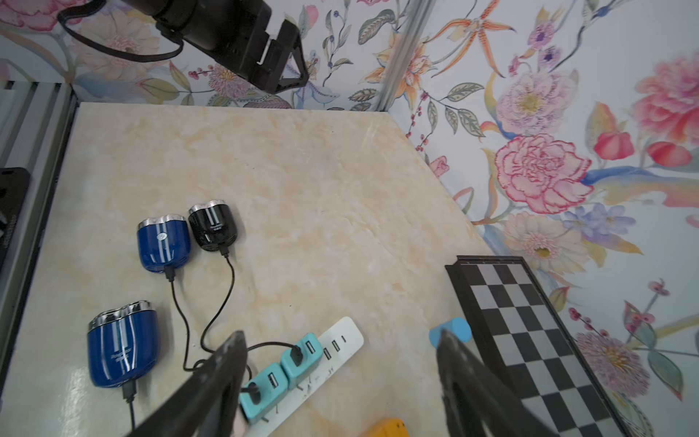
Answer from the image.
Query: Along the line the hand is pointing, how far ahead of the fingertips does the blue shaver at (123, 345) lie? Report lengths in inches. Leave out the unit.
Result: 3.8
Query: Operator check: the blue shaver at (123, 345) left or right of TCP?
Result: left
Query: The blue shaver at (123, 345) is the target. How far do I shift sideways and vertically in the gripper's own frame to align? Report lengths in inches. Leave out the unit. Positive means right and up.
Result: -8.6, -5.3
